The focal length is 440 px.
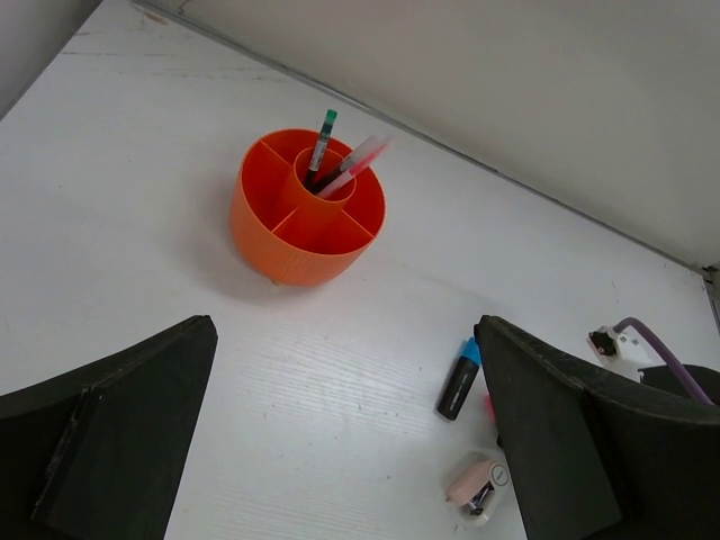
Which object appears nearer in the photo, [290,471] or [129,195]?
[290,471]

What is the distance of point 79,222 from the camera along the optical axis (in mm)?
415

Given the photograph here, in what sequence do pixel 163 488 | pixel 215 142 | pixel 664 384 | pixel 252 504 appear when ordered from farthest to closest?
pixel 215 142, pixel 252 504, pixel 664 384, pixel 163 488

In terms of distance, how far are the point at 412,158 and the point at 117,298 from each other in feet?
1.42

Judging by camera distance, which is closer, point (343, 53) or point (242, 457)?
point (242, 457)

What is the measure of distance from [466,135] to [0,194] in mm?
596

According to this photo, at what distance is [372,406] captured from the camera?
1.508 feet

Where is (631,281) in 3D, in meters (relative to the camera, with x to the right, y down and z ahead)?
(0.459, 0.009, 0.747)

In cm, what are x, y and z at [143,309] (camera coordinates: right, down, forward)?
(-20.4, 3.1, 40.7)

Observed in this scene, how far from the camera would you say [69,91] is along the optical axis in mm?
467

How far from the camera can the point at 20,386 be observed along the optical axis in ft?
1.13

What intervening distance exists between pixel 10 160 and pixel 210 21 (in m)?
0.33

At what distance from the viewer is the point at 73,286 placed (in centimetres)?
39.0

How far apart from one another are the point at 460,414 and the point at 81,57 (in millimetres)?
588

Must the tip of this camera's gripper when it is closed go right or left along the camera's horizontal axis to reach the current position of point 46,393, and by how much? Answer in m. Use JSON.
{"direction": "left", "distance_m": 0.054}

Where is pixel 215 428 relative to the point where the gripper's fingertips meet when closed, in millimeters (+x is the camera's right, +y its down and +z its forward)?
(-126, 119, 240)

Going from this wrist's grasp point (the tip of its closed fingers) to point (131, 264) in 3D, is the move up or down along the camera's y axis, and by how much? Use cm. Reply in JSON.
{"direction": "up", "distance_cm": 2.7}

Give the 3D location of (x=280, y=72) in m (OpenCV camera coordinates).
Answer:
(-0.115, -0.285, 0.613)

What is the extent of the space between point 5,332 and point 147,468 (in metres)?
0.35

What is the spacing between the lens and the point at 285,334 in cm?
45.3

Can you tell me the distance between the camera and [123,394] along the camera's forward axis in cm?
9.4

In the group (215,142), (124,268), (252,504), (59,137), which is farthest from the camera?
(215,142)

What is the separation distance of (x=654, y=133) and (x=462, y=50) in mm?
312

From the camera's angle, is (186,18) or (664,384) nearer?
(664,384)

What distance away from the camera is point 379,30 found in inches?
22.63

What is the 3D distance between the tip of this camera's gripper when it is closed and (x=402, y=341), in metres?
0.37

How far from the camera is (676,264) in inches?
32.73
